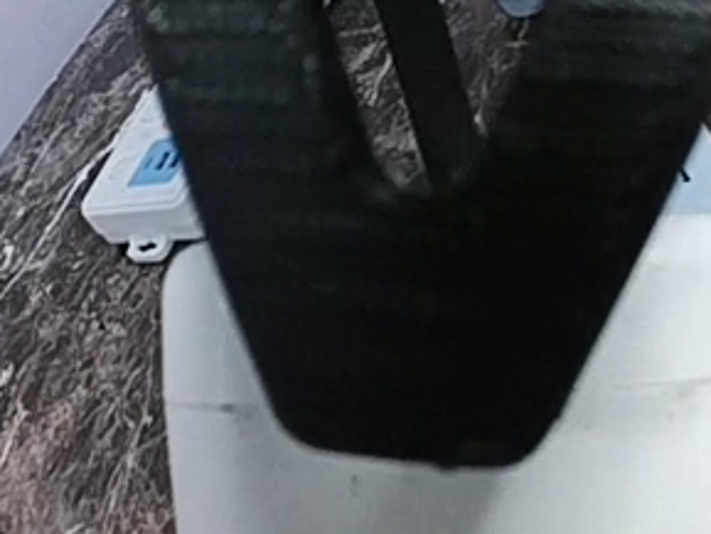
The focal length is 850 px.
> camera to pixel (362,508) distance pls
About 6.9 cm from the camera.
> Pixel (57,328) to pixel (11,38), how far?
Looks like 33.6 cm.
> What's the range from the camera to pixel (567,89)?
Estimated at 3.7 cm.
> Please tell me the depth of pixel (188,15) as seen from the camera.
Looks like 4.1 cm.
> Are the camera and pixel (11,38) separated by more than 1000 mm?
no
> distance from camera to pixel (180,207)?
Estimated at 39.8 cm.
